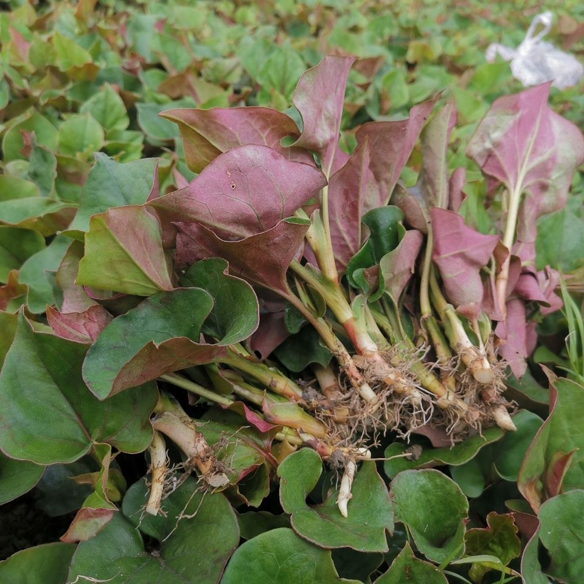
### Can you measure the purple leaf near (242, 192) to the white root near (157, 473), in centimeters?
10.6 centimeters

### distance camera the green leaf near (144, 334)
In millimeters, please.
282 millimeters

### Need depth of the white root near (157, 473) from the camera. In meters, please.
0.284 meters

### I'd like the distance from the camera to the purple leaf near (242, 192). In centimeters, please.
28.1 centimeters

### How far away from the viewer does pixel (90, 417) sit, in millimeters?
284 millimeters

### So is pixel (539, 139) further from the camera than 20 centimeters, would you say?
Yep

